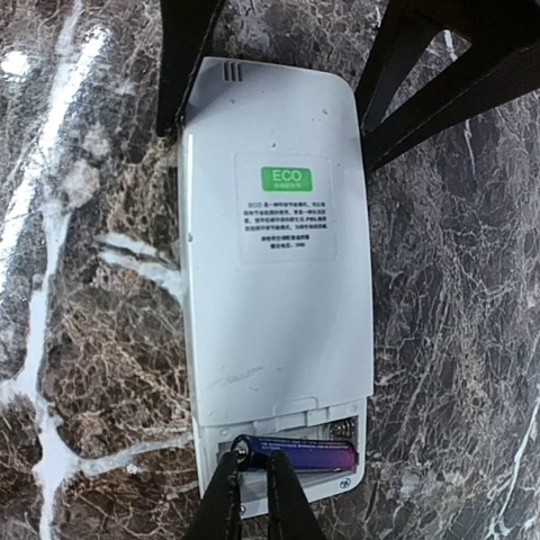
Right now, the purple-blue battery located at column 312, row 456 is 2 cm from the gripper tips.
